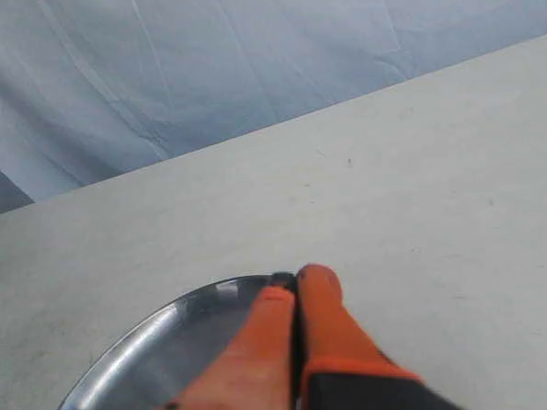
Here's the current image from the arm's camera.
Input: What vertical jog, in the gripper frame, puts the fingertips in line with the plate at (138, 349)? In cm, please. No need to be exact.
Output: Down 21 cm.
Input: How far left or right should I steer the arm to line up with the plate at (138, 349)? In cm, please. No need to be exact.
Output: Left 14 cm.
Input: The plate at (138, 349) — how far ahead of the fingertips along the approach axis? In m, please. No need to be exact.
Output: Approximately 0.23 m.
